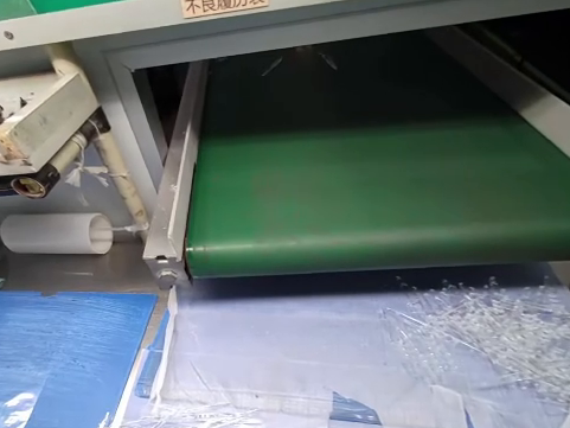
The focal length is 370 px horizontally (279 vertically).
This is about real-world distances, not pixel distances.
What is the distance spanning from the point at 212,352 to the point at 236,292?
0.124 meters

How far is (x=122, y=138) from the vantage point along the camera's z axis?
1.654ft

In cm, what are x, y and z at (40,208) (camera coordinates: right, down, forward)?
(-43.5, -2.5, 62.8)

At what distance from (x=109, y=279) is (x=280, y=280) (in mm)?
289

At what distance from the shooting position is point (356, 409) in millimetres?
353

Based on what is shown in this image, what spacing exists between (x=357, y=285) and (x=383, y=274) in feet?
0.144

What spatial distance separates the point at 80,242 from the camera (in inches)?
22.16

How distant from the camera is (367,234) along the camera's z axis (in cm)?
42.4

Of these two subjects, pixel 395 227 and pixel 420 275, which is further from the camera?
pixel 420 275

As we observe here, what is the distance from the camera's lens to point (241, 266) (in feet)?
1.343

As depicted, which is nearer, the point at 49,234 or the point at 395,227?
the point at 395,227

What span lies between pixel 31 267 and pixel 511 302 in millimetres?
686

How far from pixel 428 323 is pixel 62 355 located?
18.35 inches

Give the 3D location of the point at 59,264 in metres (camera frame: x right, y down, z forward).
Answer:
(-0.375, 0.100, 0.566)

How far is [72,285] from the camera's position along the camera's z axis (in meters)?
0.544

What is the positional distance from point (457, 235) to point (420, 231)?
0.118 feet

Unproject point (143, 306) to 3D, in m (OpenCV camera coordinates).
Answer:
(-0.197, 0.166, 0.488)

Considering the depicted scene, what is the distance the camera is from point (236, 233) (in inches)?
16.55

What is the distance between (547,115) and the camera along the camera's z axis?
0.574m

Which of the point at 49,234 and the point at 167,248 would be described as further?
the point at 49,234

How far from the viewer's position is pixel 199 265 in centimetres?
40.2
